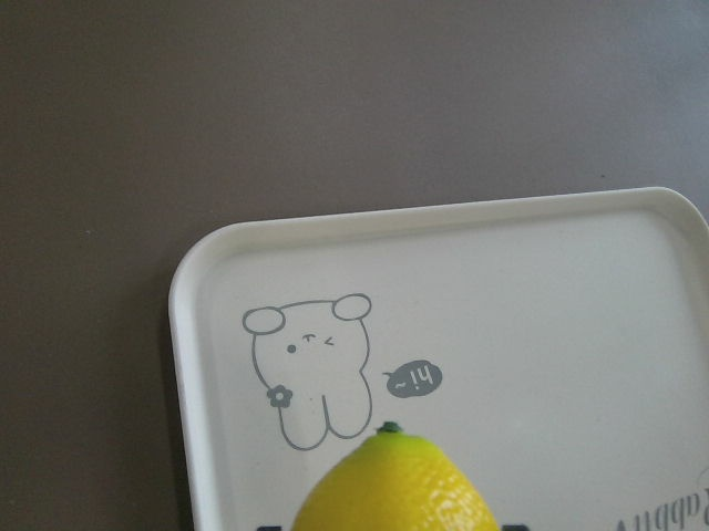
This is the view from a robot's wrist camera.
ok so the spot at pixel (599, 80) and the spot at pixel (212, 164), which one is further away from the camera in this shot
The spot at pixel (599, 80).
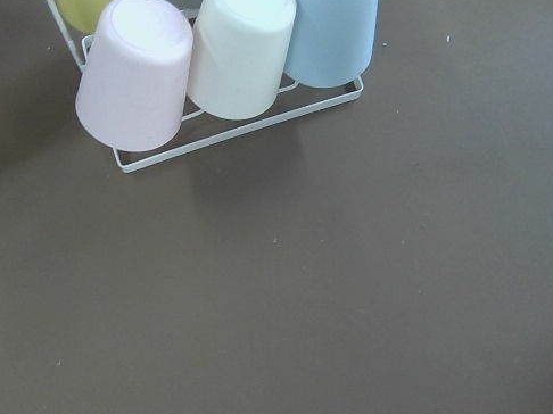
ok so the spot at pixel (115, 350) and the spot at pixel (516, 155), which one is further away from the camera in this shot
The spot at pixel (516, 155).
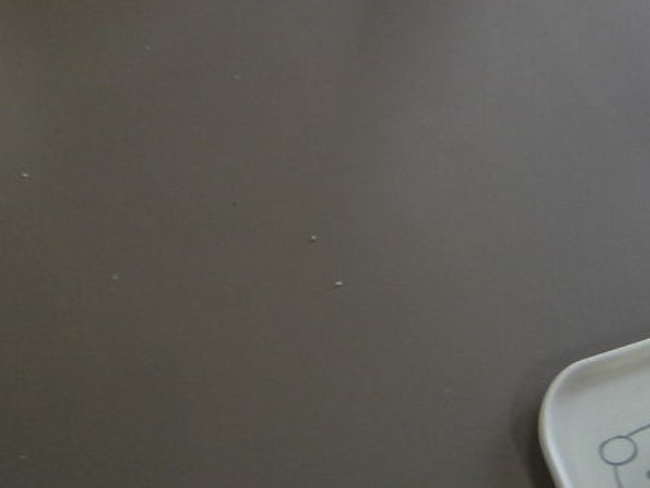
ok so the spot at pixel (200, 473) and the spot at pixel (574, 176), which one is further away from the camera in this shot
The spot at pixel (574, 176).
